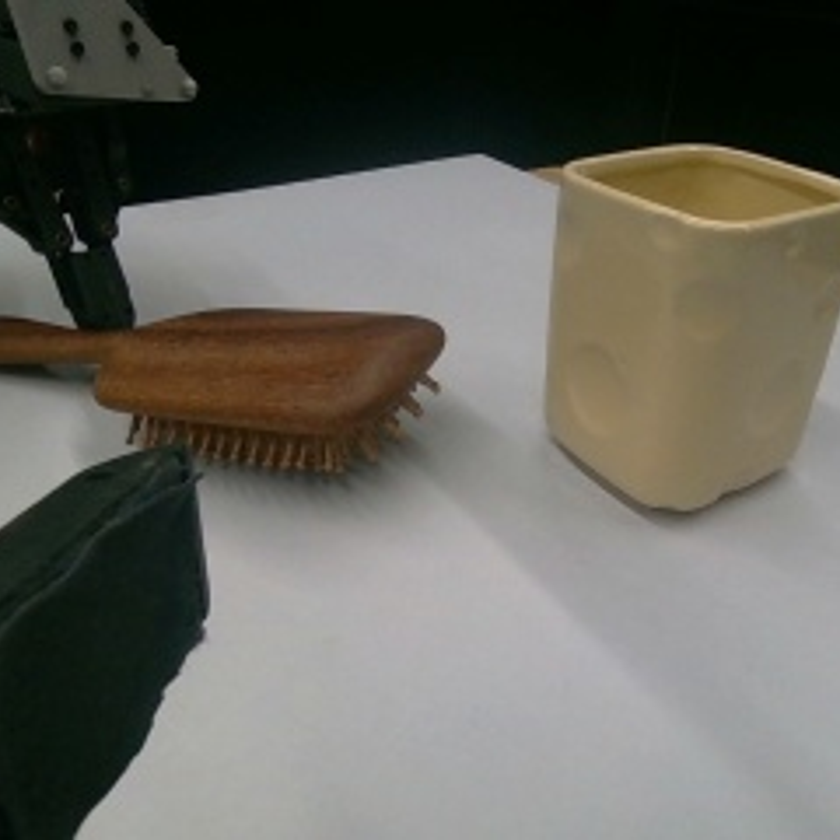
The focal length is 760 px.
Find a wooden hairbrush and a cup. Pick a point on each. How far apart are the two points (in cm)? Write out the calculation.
Wooden hairbrush: at (271, 386), depth ≈ 25.1 cm
Cup: at (708, 236), depth ≈ 21.1 cm
Gap in the image plane ≈ 14.0 cm
Depth gap = 25.1 - 21.1 = 4.0 cm
Straight-line distance = √(gap in the image plane² + depth gap²) = √(14.0² + 4.0²) = 14.6 cm
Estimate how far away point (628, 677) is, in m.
0.21
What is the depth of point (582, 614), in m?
0.23
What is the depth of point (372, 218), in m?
0.54
